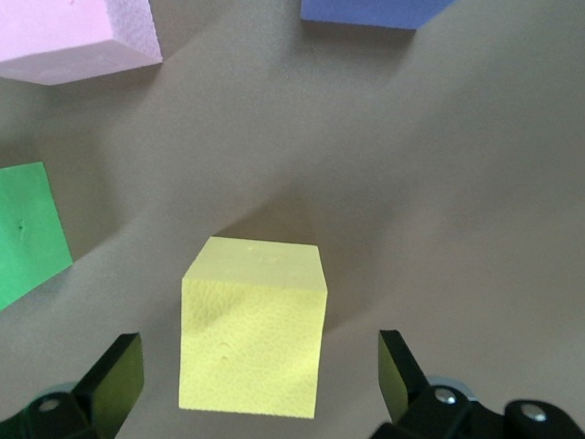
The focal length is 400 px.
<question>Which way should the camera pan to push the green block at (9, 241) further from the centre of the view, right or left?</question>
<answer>right</answer>
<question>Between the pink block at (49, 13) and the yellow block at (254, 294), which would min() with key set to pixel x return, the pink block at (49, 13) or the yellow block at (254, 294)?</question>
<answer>the pink block</answer>
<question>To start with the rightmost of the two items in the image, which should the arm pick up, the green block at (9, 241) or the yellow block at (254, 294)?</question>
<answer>the yellow block</answer>
